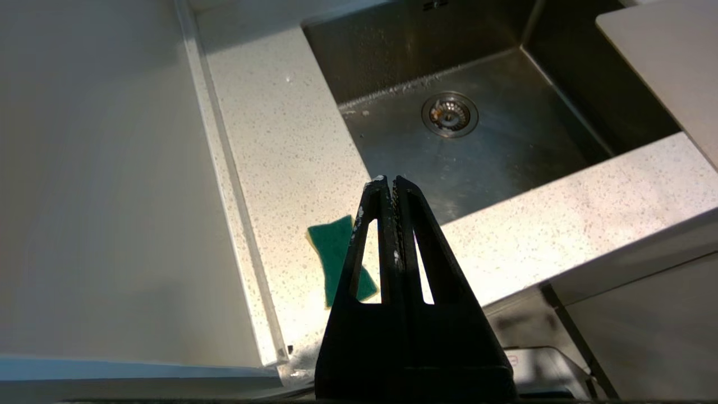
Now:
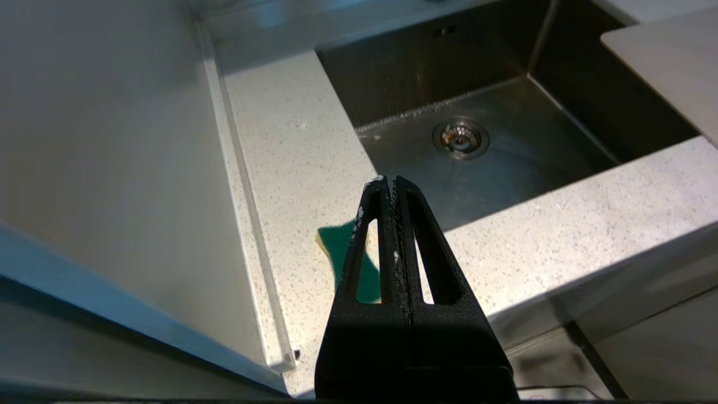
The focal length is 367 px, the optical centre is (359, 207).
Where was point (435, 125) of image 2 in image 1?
[424, 101]
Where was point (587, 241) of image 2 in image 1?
[564, 239]
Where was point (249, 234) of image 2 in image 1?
[240, 235]
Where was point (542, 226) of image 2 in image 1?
[523, 224]
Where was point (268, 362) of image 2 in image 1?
[263, 362]
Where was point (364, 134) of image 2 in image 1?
[353, 110]
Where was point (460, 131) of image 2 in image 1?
[449, 107]
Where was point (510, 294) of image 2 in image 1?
[490, 292]
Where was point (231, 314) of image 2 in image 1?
[228, 329]
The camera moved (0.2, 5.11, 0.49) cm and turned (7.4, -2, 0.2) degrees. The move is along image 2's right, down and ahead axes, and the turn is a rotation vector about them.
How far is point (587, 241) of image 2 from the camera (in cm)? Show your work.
Match in image 1: (564, 239)
Lens distortion: small
Corrected for the turn = (564, 239) rotated by (-7.4, 2, -0.2) degrees = (586, 288)
Parallax in y = 288 - 241 = 47 px
Pixels from centre = 288 - 207 = 81 px
Depth = (focal length * move down - pixels from centre * move ahead) / parallax = (367 * 5.11 - 81 * 0.49) / 47 = (1875.37 - 39.69) / 47 = 1835.68 / 47 = 39.1 cm
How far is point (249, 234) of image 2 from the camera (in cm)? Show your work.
Match in image 1: (240, 235)
Lens distortion: small
Corrected for the turn = (240, 235) rotated by (-7.4, 2, -0.2) degrees = (252, 283)
Parallax in y = 283 - 234 = 49 px
Pixels from centre = 283 - 207 = 76 px
Depth = (focal length * move down - pixels from centre * move ahead) / parallax = (367 * 5.11 - 76 * 0.49) / 49 = (1875.37 - 37.24) / 49 = 1838.13 / 49 = 37.5 cm
